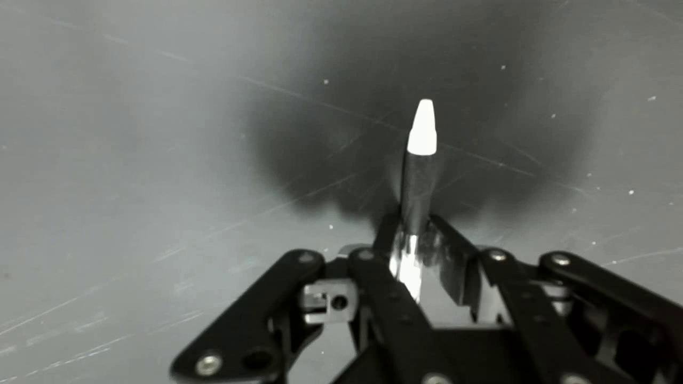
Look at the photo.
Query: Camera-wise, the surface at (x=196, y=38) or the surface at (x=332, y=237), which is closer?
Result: the surface at (x=196, y=38)
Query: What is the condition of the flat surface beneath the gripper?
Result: Scratched and speckled
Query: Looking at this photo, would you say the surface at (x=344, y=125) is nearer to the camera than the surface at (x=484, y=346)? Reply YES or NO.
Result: NO
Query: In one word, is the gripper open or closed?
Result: Closed
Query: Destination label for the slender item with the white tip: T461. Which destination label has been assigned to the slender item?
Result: The assigned destination label is T461.
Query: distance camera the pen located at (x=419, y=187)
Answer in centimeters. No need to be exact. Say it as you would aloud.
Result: sixteen centimetres
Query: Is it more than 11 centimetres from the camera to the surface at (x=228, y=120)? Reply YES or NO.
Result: YES
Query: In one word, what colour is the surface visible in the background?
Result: Grey
